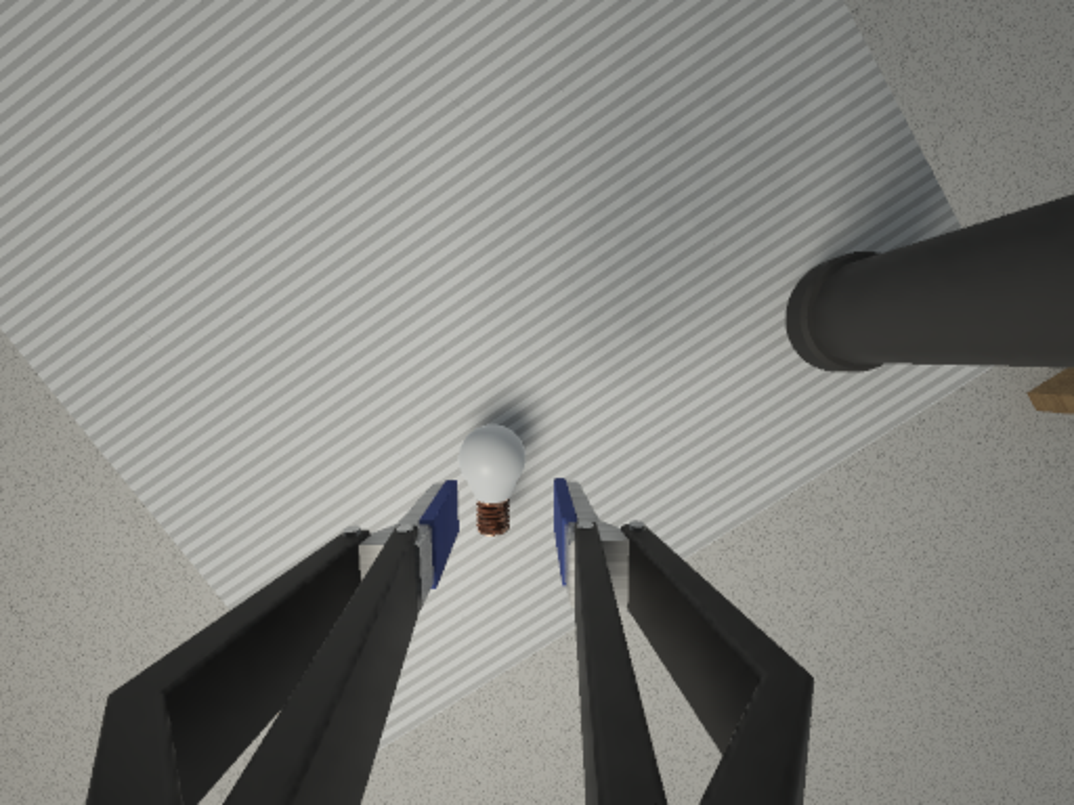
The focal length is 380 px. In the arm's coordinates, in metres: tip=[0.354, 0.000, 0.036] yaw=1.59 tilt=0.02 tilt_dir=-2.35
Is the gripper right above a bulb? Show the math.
Bulb: at (491, 474)
Spot straight below the gripper: (517, 446)
Offset right in the picture ≈ -0.017 m
Offset up in the picture ≈ -0.018 m
Picture right, in the arm's axes = (cos(yaw), sin(yaw)) = (cos(1.59), sin(1.59)) = (-0.019, 1.000)
Picture up, in the arm's axes = (-sin(yaw), cos(yaw)) = (-1.000, -0.019)
Move = offset right × picture right + offset up × picture up = -0.017 × (-0.019, 1.000) + (-0.018) × (-1.000, -0.019) = (0.018, -0.017) m
Goal = tip + move = (0.354, 0.000) + (0.018, -0.017) = (0.372, -0.017) m
Length of the move = √(0.018² + (-0.017)²) = 0.025 m
Lined up (within 0.02 m)? 0.025 ≥ 0.02, so no
